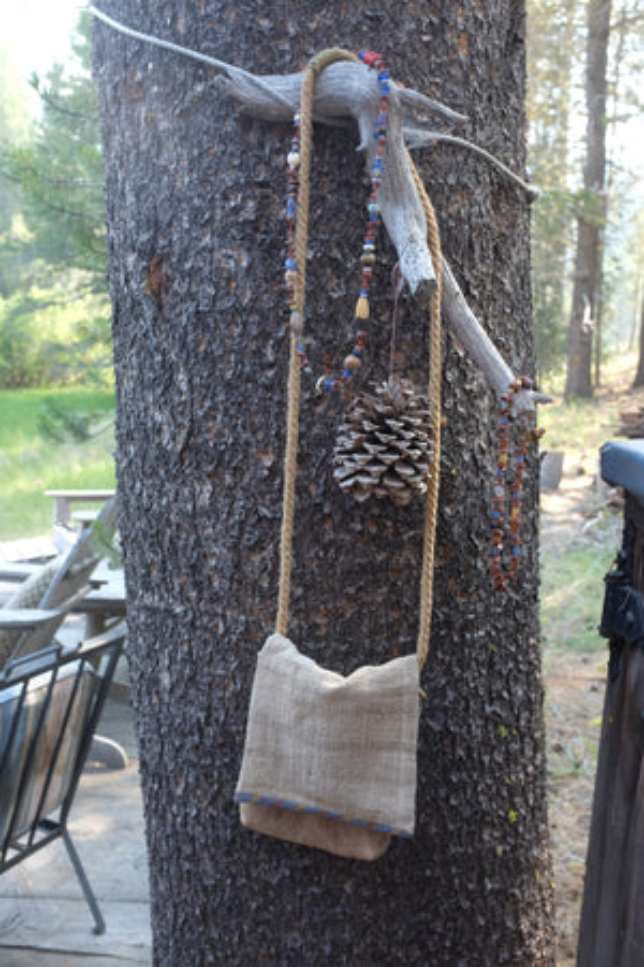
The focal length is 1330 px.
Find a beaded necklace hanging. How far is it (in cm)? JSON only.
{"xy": [368, 237], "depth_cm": 129.4}
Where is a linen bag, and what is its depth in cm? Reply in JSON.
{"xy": [318, 710], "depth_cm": 128.1}
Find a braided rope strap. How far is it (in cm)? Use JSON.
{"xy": [297, 374], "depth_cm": 131.0}
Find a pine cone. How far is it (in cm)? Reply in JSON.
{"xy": [385, 443], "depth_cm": 129.2}
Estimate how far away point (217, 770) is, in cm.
144.3
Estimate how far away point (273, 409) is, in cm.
139.2
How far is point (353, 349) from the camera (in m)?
1.37
